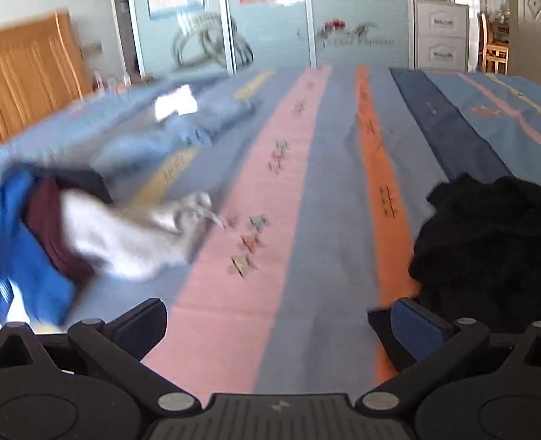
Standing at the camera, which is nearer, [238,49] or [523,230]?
[523,230]

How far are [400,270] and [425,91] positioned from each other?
0.882 meters

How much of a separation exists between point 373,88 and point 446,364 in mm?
1142

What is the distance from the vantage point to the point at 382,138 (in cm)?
71.3

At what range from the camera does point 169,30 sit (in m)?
2.183

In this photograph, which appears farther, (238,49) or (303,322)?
(238,49)

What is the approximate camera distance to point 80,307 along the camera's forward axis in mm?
392

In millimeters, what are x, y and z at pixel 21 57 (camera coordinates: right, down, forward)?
(-1151, -737, 1160)

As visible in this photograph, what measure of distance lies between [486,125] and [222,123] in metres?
0.685

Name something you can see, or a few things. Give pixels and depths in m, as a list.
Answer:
- crumpled black garment (504, 240): 0.286 m
- striped bedspread (322, 185): 0.572 m

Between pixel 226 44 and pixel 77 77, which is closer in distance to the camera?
pixel 77 77

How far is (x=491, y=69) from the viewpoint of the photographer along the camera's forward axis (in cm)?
384.6

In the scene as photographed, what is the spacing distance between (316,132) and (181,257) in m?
0.466

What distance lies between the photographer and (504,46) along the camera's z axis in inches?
143.01

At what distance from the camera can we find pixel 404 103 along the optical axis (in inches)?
36.28

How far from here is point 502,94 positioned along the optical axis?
0.992 m

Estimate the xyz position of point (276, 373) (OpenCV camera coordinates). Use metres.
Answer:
(0.005, 0.141, 0.298)

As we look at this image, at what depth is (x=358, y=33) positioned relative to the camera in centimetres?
205.2
